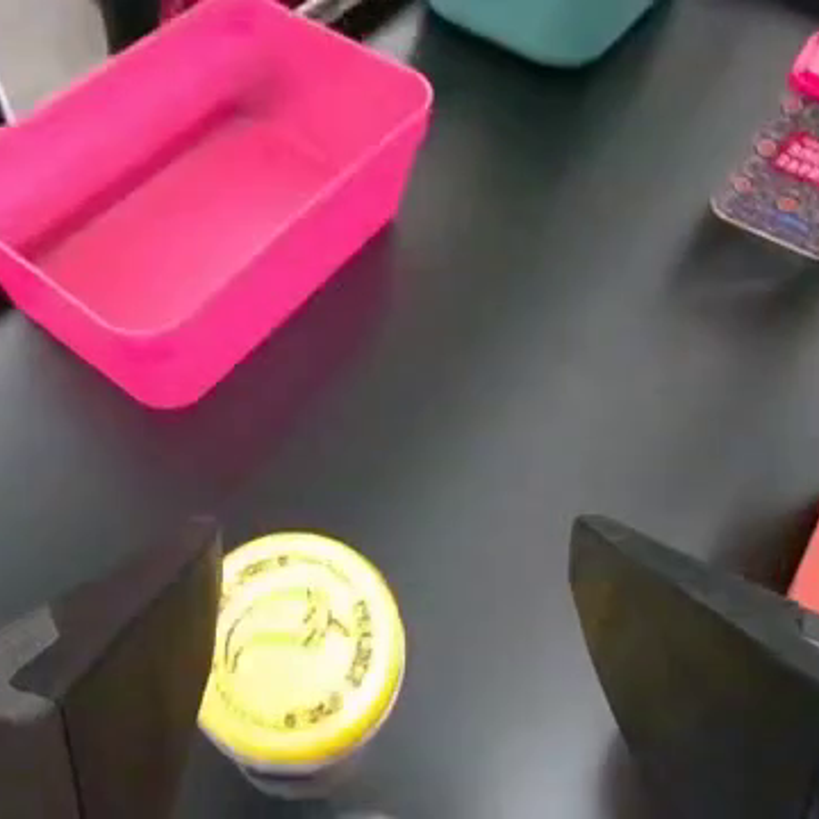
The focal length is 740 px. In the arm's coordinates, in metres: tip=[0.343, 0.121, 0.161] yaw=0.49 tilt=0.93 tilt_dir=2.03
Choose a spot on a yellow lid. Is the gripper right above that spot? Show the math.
Yellow lid: at (303, 685)
Where the gripper would land: (367, 651)
Offset right in the picture ≈ -0.013 m
Offset up in the picture ≈ -0.008 m
Picture right, in the arm's axes = (cos(yaw), sin(yaw)) = (cos(0.49), sin(0.49)) = (0.882, 0.471)
Picture up, in the arm's axes = (-sin(yaw), cos(yaw)) = (-0.471, 0.882)
Move = offset right × picture right + offset up × picture up = -0.013 × (0.882, 0.471) + (-0.008) × (-0.471, 0.882) = (-0.008, -0.013) m
Goal = tip + move = (0.343, 0.121) + (-0.008, -0.013) = (0.335, 0.108) m
Distance to move = √((-0.008)² + (-0.013)²) = 0.015 m
Lined up (within 0.02 m)? 0.015 < 0.02, so yes
